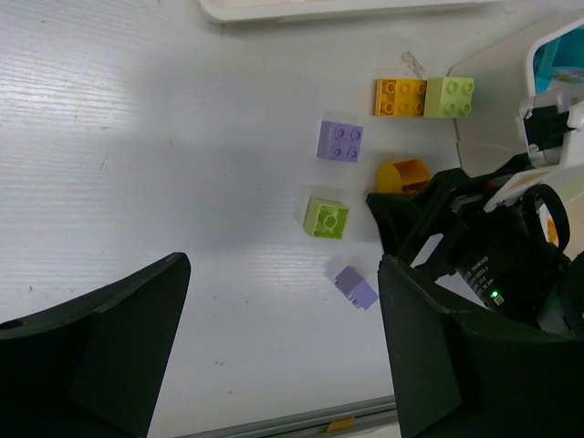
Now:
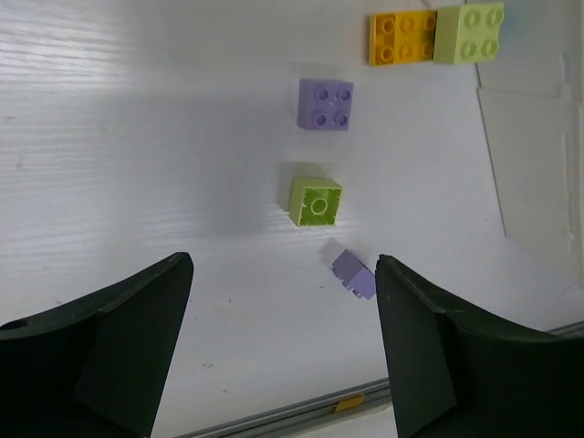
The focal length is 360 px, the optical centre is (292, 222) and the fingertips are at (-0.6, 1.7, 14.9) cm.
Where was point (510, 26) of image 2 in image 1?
[480, 94]
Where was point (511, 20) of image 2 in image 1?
[480, 90]
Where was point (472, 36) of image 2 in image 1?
[451, 99]
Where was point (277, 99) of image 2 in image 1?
[303, 135]
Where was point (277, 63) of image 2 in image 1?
[306, 108]
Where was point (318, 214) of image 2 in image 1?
[328, 229]
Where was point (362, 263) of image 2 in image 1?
[361, 278]
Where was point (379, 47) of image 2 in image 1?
[383, 102]
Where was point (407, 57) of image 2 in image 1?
[404, 111]
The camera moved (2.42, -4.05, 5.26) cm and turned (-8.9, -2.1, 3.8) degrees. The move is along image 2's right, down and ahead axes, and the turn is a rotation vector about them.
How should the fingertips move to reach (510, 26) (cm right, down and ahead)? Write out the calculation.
Match in image 1: (480, 94)
Lens distortion: small, but there's too little parallax to triangulate reliably
Depth by eye: about 23.3 cm
Right of the camera: about 14.4 cm
Down from the camera: about -12.9 cm
Offset = (right, down, depth) - fingertips = (14.4, -12.9, 23.3) - (-0.6, 1.7, 14.9) = (15.0, -14.6, 8.4) cm
Is that point where the fingertips would close? no
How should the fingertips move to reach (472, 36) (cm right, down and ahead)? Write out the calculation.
Match in image 1: (451, 99)
Lens distortion: small, but there's too little parallax to triangulate reliably
Depth by eye: about 20.8 cm
Right of the camera: about 10.6 cm
Down from the camera: about -10.9 cm
Offset = (right, down, depth) - fingertips = (10.6, -10.9, 20.8) - (-0.6, 1.7, 14.9) = (11.2, -12.6, 5.9) cm
Is that point where the fingertips would close? no
